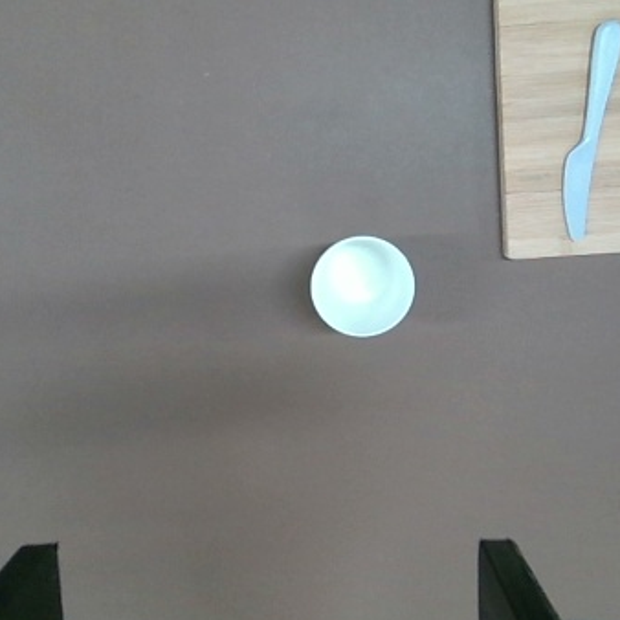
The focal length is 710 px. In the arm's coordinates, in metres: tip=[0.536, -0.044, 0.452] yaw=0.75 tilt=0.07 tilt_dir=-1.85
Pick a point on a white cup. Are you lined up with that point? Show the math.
White cup: at (362, 281)
Going straight down, the gripper lands at: (326, 296)
Offset right in the image: about 0.027 m
Offset up in the image: about 0.007 m
Image right, in the arm's axes = (cos(yaw), sin(yaw)) = (cos(0.75), sin(0.75)) = (0.732, 0.682)
Image up, in the arm's axes = (-sin(yaw), cos(yaw)) = (-0.682, 0.732)
Move = offset right * image right + offset up * image up = 0.027 * (0.732, 0.682) + 0.007 * (-0.682, 0.732) = (0.015, 0.024) m
New position = tip + move = (0.536, -0.044) + (0.015, 0.024) = (0.551, -0.020) m
Length of the move = sqrt(0.015^2 + 0.024^2) = 0.028 m
Lined up (within 0.02 m)? 0.028 >= 0.02, so no
